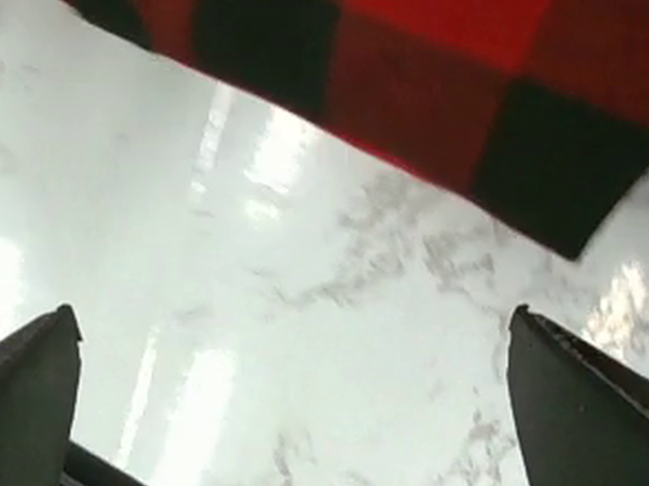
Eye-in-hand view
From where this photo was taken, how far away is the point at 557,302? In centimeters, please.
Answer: 24.0 cm or so.
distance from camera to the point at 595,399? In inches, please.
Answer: Approximately 4.1 in.
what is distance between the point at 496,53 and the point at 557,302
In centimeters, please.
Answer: Around 8.6 cm.
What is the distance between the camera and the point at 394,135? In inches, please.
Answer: Maybe 7.9 in.
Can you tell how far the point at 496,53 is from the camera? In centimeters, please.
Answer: About 18.0 cm.
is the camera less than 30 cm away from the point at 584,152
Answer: yes
